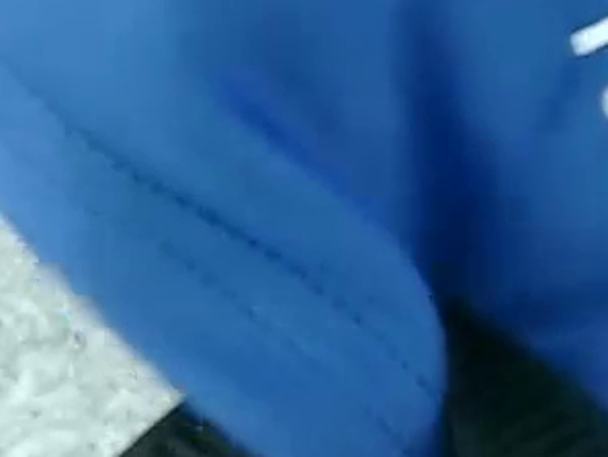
Input: The point at column 572, row 359 is how far from the camera in cm? Roughly is fine.
Output: 12cm.
Input: Which is closer to where the photo was taken from, the point at column 590, row 417 or the point at column 93, row 429?
Output: The point at column 590, row 417.
Input: Distance between the point at column 584, row 421 and the point at column 572, row 359 please
In cm, please. Roughly is fine.
Output: 2cm.
Input: From the camera, how far is the point at column 559, row 337 in cm? Roughly is fine.
Output: 12cm.
